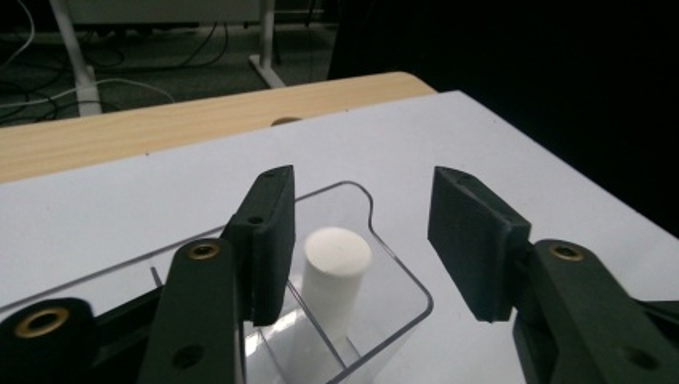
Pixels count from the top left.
how far apart point (55, 196) and point (375, 109)
In inches, please. Reply in plain English.

12.0 inches

What's the z-distance of point (55, 196) from the camera, in inches? Reply in plain English.

9.4 inches or so.

Could you estimate how far point (252, 172) is from the camera, in inches? Reply in plain English.

It's roughly 11.5 inches from the lens.

Relative to the camera, is point (156, 16) nearer than point (268, 64)? Yes or no?

Yes.

